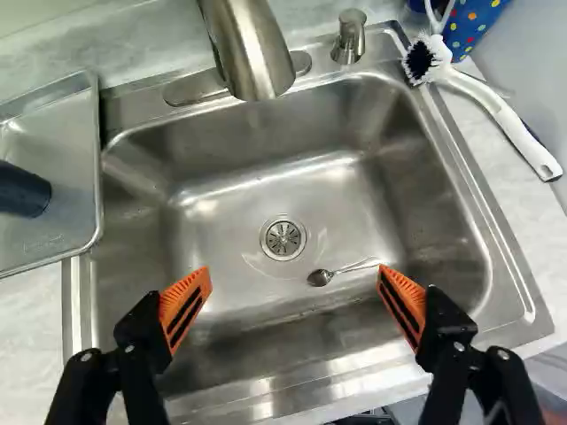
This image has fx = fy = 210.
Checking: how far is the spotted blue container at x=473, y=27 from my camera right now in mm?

Roughly 298 millimetres.

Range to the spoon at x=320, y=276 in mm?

That's 482 millimetres.

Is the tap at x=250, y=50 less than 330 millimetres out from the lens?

yes

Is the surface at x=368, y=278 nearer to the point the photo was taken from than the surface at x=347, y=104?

no

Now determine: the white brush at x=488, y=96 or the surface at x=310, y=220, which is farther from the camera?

The surface at x=310, y=220 is more distant.

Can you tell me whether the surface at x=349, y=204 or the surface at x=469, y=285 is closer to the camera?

Pretty sure it's the surface at x=469, y=285.

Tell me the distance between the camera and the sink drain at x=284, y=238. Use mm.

It's about 509 millimetres away.

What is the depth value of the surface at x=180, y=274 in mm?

452 millimetres from the camera.

